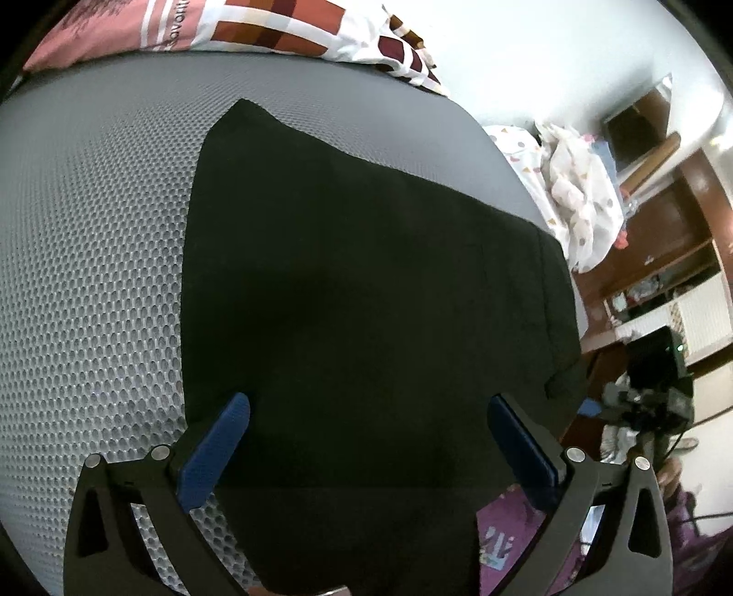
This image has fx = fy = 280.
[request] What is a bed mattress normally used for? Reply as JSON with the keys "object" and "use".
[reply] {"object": "mattress", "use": "lying down and sleeping on"}
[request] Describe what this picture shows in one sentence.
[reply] A wide-angle view past two gripper fingers shows a dark piece of fabric lying on a grey, honeycomb-textured surface in a room, with patterned cloth along the top edge.
[request] Where along the depth axis is the point at 510,146, counting from the camera in mm? Use a full sentence.
[reply] From where the picture was taken, the point at 510,146 is about 719 millimetres away.
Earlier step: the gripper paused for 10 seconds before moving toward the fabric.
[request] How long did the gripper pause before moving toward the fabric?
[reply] 10 seconds
[request] How far is the black pants at 366,285 from me, looking through this camera in mm? Use a full sentence.
[reply] The image puts the black pants at 366,285 at a depth of 155 millimetres.
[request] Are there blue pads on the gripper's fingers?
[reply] Yes, both fingers have blue pads.
[request] Let me check the distance from the point at 193,113 to the black pants at 366,285. In mm, please. Use a full sentence.
[reply] Measured in 3D, the distance from the point at 193,113 to the black pants at 366,285 is 208 millimetres.
[request] What's the camera depth reading for the point at 331,300 in mm? Use a full sentence.
[reply] Seen from the camera, the point at 331,300 lies at a depth of 142 millimetres.
